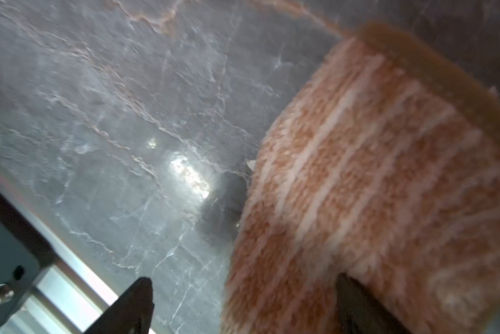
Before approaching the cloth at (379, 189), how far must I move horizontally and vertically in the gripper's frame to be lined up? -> Move the gripper 5.2 centimeters to the right and 3.9 centimeters up.
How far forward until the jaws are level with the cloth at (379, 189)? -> 1.2 centimeters.
